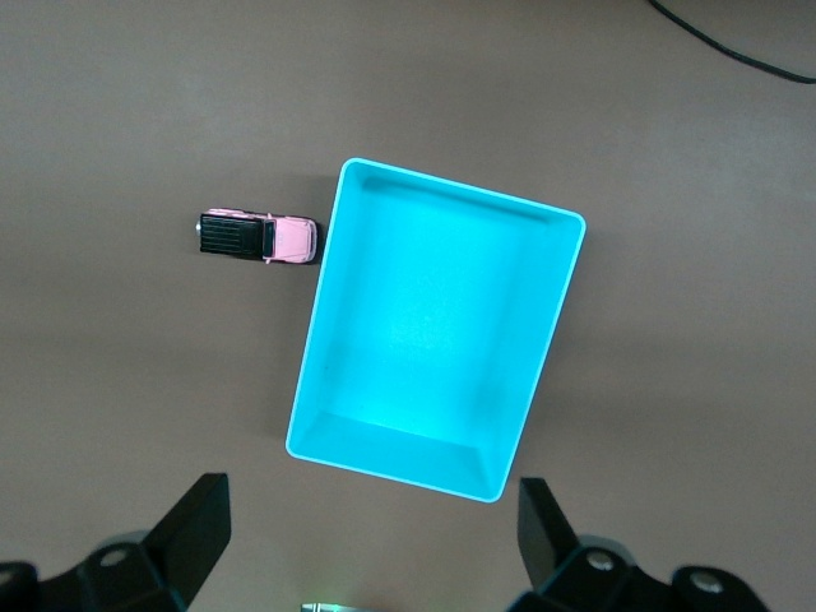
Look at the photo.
[INFO] claw alignment to the jeep located at 259,237: left 15.1 cm and up 9.2 cm
[INFO] the empty bin located at 466,191 lateral side vs the fingertips: right
[INFO] EE vertical move in image to aim at the empty bin located at 466,191: up
[INFO] the empty bin located at 466,191 camera depth: 49.8 cm
[INFO] the jeep located at 259,237 approach depth from the fingertips: 38.9 cm
